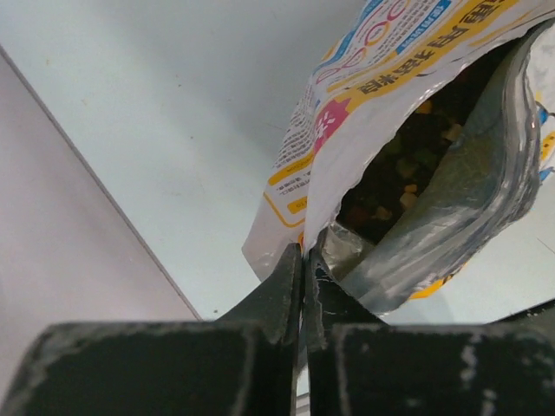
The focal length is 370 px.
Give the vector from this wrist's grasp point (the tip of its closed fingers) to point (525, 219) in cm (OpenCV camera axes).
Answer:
(24.8, -0.6, 21.6)

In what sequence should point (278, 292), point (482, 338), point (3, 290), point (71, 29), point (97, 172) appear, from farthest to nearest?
point (97, 172)
point (71, 29)
point (3, 290)
point (278, 292)
point (482, 338)

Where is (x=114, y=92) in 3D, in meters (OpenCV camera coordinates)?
(-0.190, -0.136, 0.453)

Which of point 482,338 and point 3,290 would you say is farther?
point 3,290

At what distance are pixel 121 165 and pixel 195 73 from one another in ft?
0.506

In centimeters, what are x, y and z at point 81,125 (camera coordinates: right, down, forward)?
(-24.0, -10.2, 47.9)

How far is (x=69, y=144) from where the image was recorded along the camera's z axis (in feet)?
1.684

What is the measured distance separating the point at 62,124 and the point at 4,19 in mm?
130

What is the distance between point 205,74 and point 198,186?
0.424ft

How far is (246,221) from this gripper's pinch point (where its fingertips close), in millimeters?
312

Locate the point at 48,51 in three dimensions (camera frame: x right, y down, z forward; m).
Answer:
(-0.268, -0.184, 0.461)

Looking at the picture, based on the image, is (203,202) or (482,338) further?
(203,202)

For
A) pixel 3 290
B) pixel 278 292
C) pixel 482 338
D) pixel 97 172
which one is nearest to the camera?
pixel 482 338

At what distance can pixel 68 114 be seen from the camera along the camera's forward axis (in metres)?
0.480

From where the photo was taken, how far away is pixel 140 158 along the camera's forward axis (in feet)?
1.543

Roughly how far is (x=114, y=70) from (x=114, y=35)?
0.125 ft

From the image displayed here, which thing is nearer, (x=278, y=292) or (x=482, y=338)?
(x=482, y=338)

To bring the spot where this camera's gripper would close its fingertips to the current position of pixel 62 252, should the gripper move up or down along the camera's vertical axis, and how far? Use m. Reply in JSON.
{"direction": "down", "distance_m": 0.035}

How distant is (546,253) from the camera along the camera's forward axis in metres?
0.370

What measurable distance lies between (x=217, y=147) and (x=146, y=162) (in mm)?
97

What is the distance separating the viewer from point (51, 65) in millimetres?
466

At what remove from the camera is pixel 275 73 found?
39.4 centimetres

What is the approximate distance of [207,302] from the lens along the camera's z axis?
0.511 m

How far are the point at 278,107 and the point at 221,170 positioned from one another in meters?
0.102

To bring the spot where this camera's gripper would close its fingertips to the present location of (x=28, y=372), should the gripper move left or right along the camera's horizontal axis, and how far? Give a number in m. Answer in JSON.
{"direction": "left", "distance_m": 0.032}

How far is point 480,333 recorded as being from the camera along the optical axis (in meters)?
0.032

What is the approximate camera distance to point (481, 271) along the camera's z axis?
395 mm
